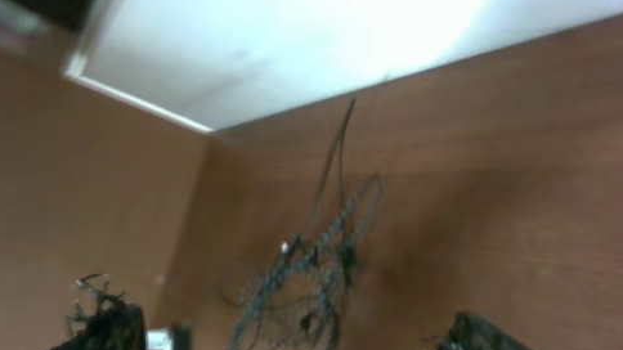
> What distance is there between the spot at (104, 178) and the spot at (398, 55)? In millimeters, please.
767 mm.
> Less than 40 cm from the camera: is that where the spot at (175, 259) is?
No.
